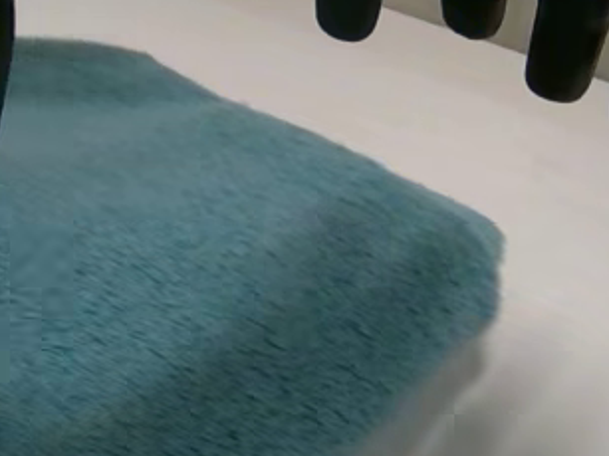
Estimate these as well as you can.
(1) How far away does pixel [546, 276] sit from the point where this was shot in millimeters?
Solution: 330 mm.
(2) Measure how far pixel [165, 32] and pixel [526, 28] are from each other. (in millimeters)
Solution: 327 mm.
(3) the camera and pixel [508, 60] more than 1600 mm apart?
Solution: Nope.
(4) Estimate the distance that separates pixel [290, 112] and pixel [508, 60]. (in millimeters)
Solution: 290 mm.
